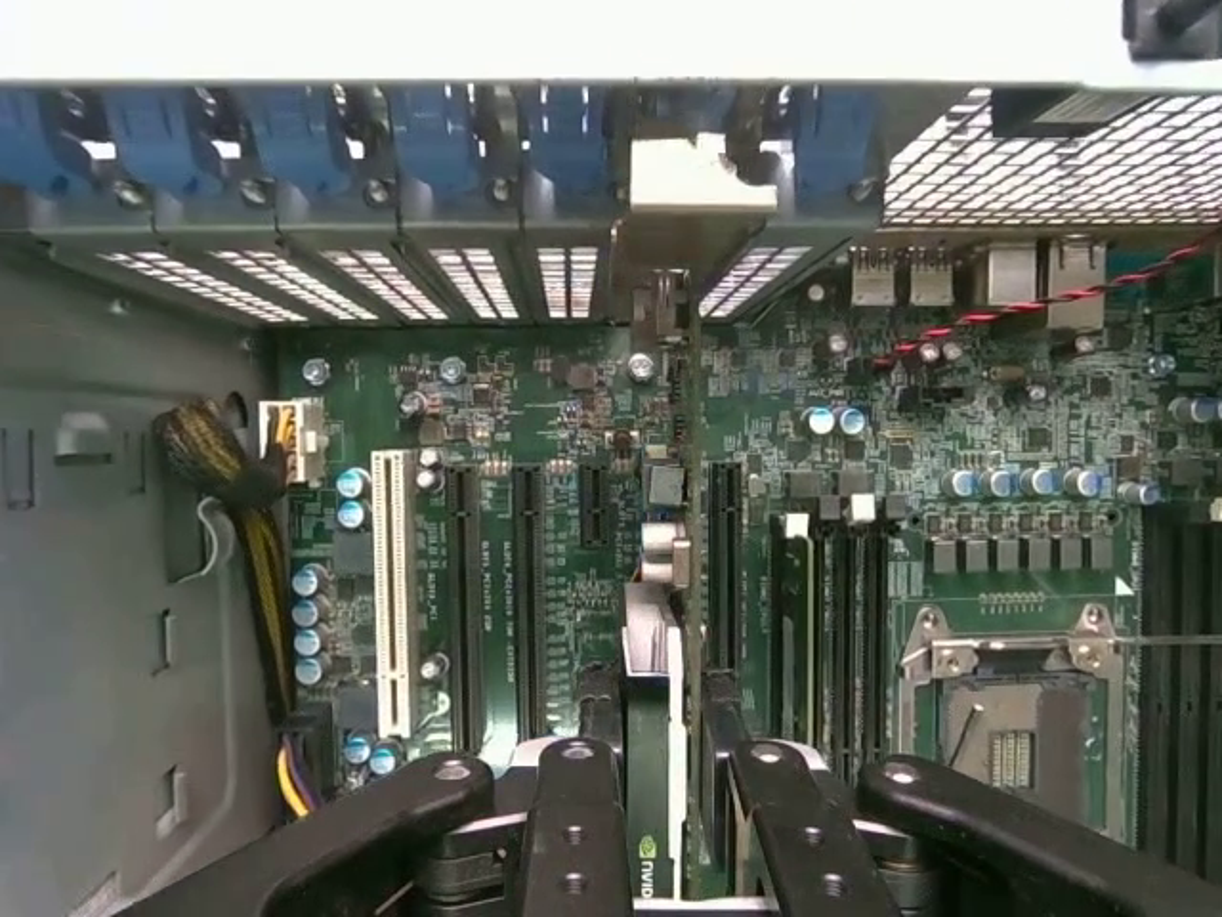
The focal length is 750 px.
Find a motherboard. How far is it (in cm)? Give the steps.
Position in the image: (898, 516)
Edges: (296, 635), (1145, 532)
Apparent span = sqrt((1145 - 296)^2 + (635 - 532)^2) = 855 px
Physical span ≈ 27.3 cm
Distance from the camera = focal length * physical span / apparent span = 750 * 27.3 / 855 = 23.9 cm
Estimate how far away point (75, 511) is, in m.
0.14
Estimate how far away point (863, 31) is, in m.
0.09
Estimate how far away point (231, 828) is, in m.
0.21
